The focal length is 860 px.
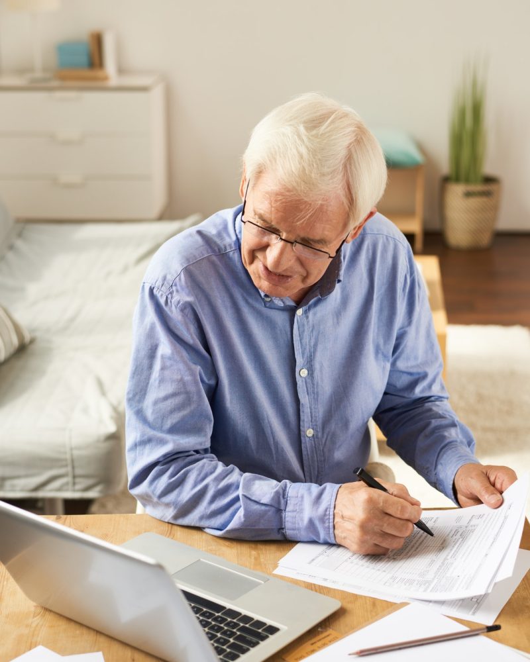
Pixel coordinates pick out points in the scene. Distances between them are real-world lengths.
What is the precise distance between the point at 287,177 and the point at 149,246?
221 centimetres

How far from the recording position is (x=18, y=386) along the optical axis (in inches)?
86.1

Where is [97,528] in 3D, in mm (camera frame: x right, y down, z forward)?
(-210, 247, 1081)

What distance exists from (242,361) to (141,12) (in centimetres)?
413

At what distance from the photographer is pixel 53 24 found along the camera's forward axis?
4.92 meters

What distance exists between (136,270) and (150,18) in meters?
2.37

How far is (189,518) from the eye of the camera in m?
1.09

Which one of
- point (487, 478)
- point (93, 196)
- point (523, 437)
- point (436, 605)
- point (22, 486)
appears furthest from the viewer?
point (93, 196)

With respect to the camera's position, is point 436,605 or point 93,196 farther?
point 93,196

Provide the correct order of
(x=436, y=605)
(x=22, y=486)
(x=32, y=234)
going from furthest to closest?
(x=32, y=234) → (x=22, y=486) → (x=436, y=605)

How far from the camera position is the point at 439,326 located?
267cm

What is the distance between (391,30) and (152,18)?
52.8 inches

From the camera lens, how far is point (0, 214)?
133 inches

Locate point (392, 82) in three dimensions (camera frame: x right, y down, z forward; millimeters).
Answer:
(726, -1416, 4918)

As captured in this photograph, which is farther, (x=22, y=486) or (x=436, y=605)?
(x=22, y=486)

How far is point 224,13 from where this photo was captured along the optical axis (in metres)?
4.85

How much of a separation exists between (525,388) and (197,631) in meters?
2.54

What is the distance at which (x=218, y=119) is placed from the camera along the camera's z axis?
504 centimetres

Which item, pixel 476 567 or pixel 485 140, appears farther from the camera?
pixel 485 140

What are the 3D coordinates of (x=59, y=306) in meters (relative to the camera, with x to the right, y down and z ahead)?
(-0.66, -0.08, 2.78)

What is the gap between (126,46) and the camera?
4.93 m

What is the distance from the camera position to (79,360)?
236cm

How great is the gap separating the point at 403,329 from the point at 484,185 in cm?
363
